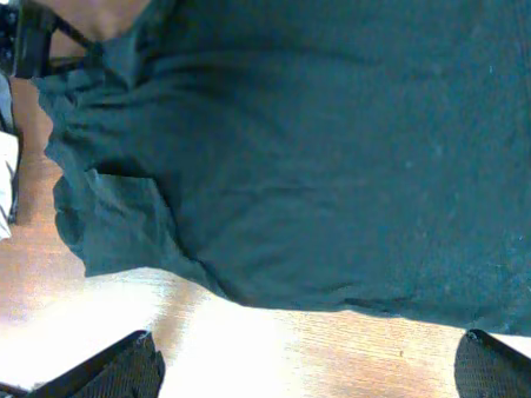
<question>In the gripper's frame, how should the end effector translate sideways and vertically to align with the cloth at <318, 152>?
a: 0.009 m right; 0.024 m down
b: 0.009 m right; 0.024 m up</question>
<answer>a: 0.009 m right; 0.024 m down</answer>
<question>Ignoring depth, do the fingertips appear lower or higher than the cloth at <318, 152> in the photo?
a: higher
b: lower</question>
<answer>b: lower</answer>
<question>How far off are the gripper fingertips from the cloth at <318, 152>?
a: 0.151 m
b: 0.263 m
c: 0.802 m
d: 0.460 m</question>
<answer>b: 0.263 m</answer>
